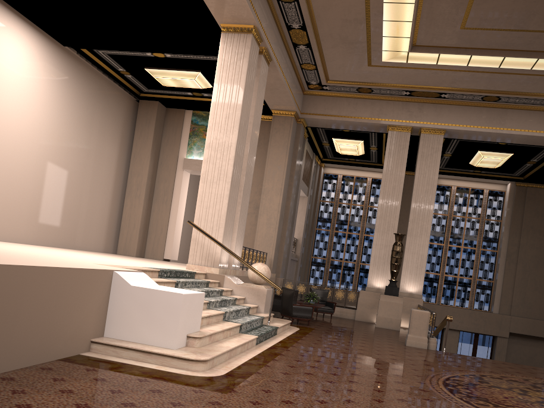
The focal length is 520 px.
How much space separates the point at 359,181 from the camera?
970 inches

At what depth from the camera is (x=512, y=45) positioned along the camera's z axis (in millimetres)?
13245

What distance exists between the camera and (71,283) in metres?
5.44

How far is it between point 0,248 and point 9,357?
4.06m

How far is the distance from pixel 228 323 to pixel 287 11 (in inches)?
310

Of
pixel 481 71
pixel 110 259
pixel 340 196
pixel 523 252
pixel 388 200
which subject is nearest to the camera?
pixel 110 259

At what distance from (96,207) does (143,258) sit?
237 cm

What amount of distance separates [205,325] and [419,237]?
10.7m

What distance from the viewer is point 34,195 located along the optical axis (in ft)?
44.9

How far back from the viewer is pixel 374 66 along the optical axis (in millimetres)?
15304

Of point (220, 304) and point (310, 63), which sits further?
point (310, 63)

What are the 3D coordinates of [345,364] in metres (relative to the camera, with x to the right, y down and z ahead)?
(1.09, 2.37, 7.55)

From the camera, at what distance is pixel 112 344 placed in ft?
19.2

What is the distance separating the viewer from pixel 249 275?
11.2 m

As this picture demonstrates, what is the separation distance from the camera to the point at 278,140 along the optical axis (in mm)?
17237

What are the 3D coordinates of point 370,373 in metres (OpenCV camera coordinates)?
(1.37, 2.35, 7.10)

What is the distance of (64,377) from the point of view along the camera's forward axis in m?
4.63

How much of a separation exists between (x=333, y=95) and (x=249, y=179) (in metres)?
6.29

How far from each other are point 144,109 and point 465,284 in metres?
15.3

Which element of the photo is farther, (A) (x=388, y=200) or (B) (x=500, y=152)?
(B) (x=500, y=152)

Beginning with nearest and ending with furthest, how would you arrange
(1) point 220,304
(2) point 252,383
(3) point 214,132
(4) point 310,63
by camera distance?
(2) point 252,383 → (1) point 220,304 → (3) point 214,132 → (4) point 310,63

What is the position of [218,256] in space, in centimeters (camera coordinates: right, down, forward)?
(-115, 111, 1111)

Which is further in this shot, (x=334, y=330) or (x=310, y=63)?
(x=310, y=63)
